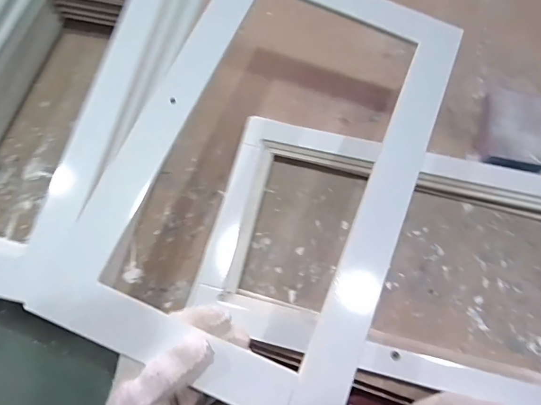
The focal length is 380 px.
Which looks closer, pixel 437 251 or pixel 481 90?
pixel 437 251

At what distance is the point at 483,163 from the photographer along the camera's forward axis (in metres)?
0.456

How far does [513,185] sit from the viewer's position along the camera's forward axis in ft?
1.458

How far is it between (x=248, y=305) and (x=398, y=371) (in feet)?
0.533

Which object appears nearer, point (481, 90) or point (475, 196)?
point (475, 196)

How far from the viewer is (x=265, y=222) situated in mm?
451

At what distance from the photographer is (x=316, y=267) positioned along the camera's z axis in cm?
43.3

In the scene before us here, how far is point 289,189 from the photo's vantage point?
18.31 inches

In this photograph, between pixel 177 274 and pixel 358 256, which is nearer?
pixel 358 256

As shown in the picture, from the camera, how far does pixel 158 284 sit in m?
0.424

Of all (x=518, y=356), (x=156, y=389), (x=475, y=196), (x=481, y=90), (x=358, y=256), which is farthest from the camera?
(x=481, y=90)

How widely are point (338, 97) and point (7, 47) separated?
0.429 metres

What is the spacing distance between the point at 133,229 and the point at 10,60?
0.274 metres

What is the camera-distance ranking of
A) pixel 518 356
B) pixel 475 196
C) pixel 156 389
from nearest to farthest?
pixel 156 389, pixel 518 356, pixel 475 196

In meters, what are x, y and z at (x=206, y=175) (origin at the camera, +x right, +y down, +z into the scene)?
(-0.082, -0.034, 0.472)

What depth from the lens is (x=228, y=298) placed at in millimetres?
400

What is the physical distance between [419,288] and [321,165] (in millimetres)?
181

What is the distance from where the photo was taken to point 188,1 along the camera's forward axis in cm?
46.4

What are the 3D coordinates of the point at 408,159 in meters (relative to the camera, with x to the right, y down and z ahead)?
(0.128, -0.040, 0.356)

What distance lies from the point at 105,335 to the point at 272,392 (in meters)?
0.136

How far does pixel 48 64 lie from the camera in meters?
0.527

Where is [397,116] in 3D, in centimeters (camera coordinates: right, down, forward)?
(12.3, -8.3, 37.3)

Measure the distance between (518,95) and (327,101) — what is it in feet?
0.757
